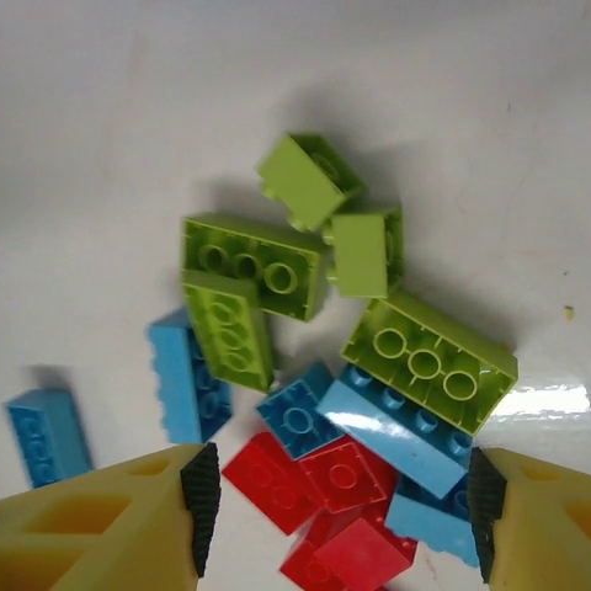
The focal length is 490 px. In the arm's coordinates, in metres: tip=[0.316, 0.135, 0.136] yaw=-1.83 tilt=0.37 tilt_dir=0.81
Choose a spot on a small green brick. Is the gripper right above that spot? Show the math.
Small green brick: at (307, 177)
Where the gripper would land: (432, 301)
Gap right in the picture ≈ -0.044 m
Gap up in the picture ≈ 0.049 m
Picture right, in the arm's axes = (cos(yaw), sin(yaw)) = (cos(-1.83), sin(-1.83)) = (-0.256, -0.967)
Picture up, in the arm's axes = (-sin(yaw), cos(yaw)) = (0.967, -0.256)
Move = gap right * picture right + gap up * picture up = -0.044 * (-0.256, -0.967) + 0.049 * (0.967, -0.256) = (0.059, 0.030) m
Goal = tip + move = (0.316, 0.135) + (0.059, 0.030) = (0.375, 0.165) m
Length of the move = sqrt(0.059^2 + 0.030^2) = 0.066 m
Lined up (within 0.02 m)? 0.066 >= 0.02, so no
